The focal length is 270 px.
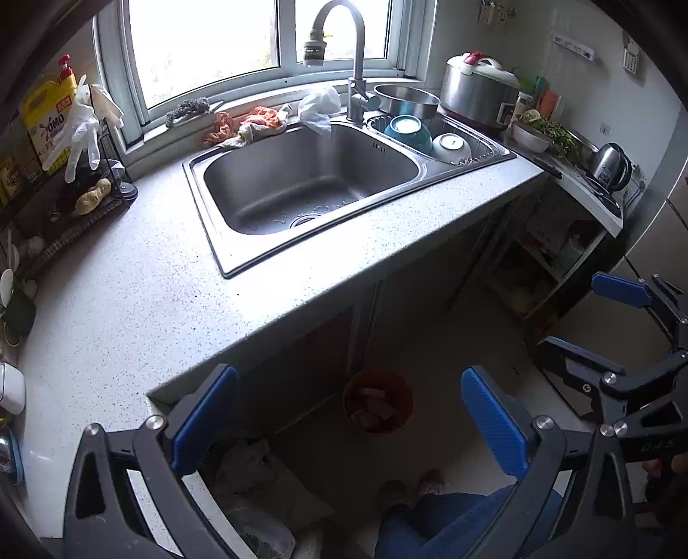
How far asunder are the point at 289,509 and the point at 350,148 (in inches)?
40.97

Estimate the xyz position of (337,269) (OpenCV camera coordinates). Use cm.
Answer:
(-1.1, -2.0, 29.7)

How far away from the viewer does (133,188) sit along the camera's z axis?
39.8 centimetres

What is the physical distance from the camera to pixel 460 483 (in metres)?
0.71

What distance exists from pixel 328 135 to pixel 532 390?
1.24m

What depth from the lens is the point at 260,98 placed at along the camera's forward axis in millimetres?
529

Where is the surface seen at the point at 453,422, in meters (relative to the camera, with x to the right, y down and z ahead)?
(0.405, 0.516, 0.847)

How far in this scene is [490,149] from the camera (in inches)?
21.73

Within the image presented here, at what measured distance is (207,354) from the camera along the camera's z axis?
23.4 centimetres

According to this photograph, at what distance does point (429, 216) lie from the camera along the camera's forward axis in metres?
0.36

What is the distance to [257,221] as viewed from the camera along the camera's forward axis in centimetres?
61.6

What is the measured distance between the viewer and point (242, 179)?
56.4 cm

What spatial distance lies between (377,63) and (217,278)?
0.94 m

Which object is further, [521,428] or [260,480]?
[260,480]

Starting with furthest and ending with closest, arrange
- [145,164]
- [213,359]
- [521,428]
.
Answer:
1. [145,164]
2. [213,359]
3. [521,428]

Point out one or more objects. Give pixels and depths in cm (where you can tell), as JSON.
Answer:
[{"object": "tall faucet", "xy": [359, 65], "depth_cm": 46.1}, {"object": "rice cooker", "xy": [477, 93], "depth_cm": 53.9}, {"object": "crumpled white plastic bag", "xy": [319, 108], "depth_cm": 57.3}, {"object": "red trash bin", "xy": [400, 389], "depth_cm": 79.6}, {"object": "wire rack", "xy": [84, 223]}]

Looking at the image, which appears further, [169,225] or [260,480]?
[260,480]

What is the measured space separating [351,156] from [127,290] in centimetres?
58.9
